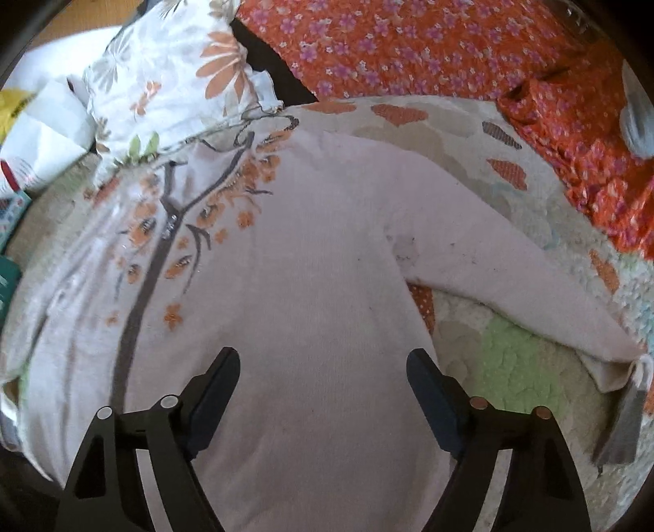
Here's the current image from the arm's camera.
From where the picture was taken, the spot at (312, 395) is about 0.12 metres away.
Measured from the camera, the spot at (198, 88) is 0.28 metres away.
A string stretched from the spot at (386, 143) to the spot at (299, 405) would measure 0.27 metres.
